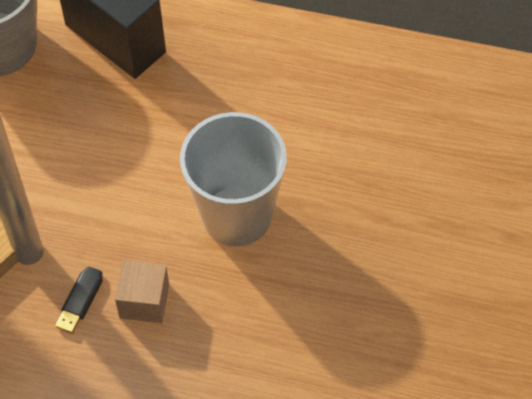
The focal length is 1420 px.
the cup near (233,172) depth (from camera): 0.98 m
the cube near (142,291) observed depth: 0.92 m
camera range to the plug near (80,299): 0.95 m
